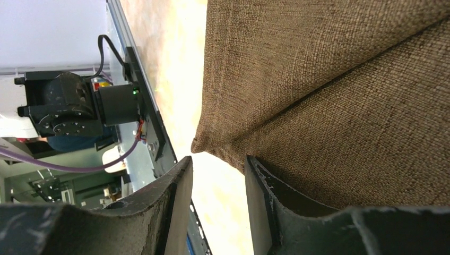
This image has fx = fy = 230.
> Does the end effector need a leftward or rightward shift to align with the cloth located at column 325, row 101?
right
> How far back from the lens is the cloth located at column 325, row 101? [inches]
3.7 inches
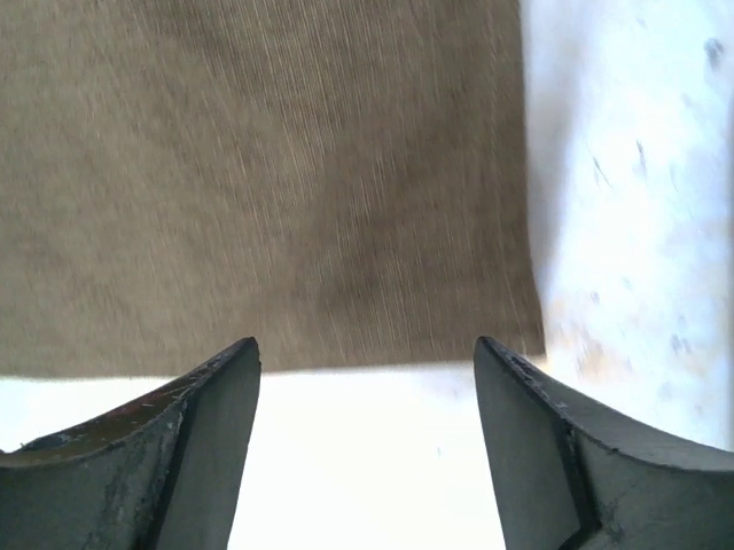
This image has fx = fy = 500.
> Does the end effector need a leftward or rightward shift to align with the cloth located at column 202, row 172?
left
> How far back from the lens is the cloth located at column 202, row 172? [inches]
6.6 inches
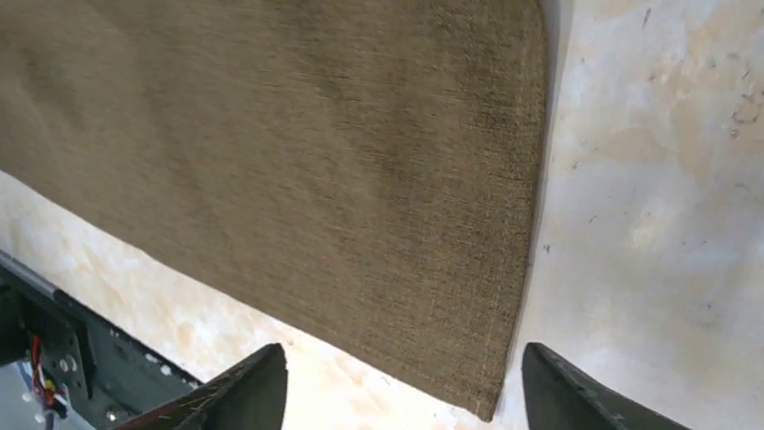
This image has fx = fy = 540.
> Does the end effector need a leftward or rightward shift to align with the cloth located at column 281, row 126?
left
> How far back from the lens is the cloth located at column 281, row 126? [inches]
9.0 inches
